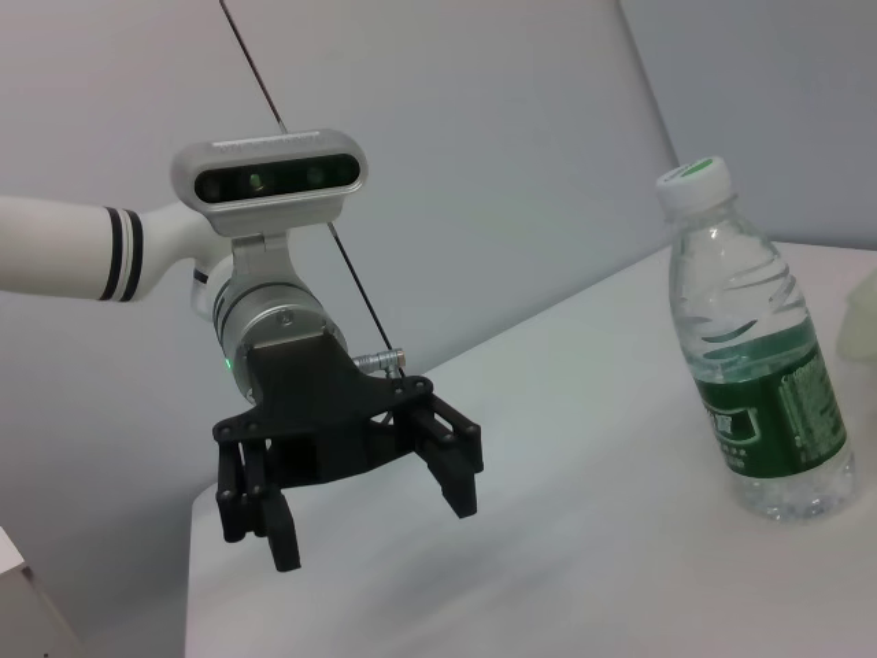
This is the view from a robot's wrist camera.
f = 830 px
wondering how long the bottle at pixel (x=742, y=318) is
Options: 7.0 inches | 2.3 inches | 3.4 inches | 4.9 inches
7.0 inches

